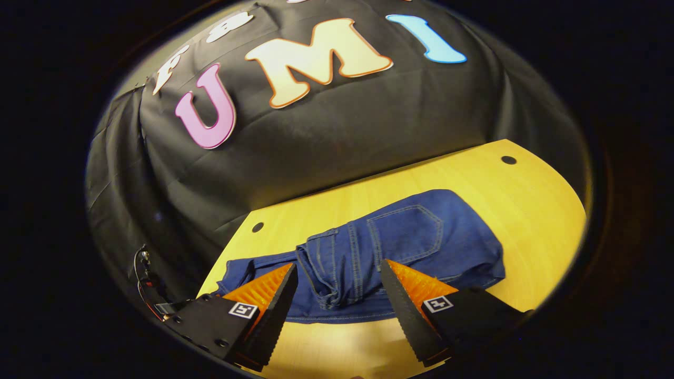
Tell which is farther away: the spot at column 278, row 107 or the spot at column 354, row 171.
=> spot at column 354, row 171
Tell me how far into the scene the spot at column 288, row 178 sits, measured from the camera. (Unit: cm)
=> 57.1
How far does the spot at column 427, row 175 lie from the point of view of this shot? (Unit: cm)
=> 45.0
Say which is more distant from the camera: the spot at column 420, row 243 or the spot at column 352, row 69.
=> spot at column 352, row 69
